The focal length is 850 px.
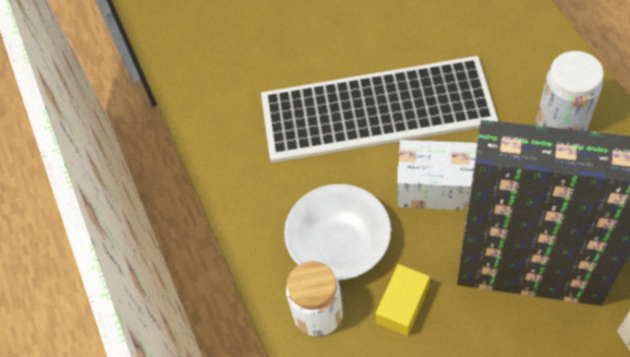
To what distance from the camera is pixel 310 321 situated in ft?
3.694

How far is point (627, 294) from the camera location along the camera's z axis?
1173 millimetres

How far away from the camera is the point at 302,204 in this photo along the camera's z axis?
1.244 meters

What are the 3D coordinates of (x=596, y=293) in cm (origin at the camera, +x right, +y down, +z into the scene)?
(37.5, 15.3, 113.4)

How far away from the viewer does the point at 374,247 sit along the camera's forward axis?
122.5 centimetres

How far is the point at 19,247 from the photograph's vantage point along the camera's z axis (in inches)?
78.73

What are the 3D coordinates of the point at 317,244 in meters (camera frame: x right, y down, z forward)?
(0.004, 0.096, 1.247)

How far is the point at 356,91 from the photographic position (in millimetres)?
1363

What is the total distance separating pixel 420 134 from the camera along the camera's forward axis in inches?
51.93

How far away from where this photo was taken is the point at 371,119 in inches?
52.50

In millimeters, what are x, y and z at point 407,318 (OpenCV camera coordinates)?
(124, 188, 1141)

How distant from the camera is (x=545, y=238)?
103.0 centimetres
